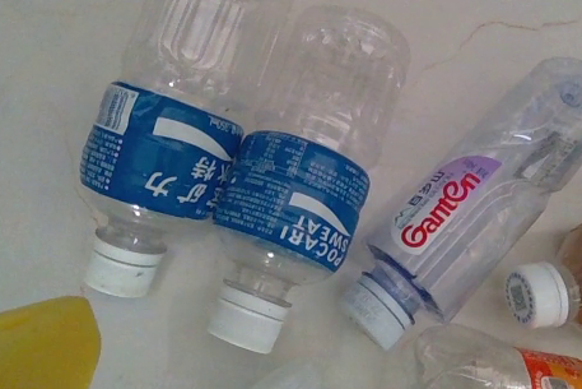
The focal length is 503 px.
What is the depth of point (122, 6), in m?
0.281
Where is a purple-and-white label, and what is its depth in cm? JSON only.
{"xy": [444, 205], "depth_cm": 22.9}
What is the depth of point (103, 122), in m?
0.207
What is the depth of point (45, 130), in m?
0.255
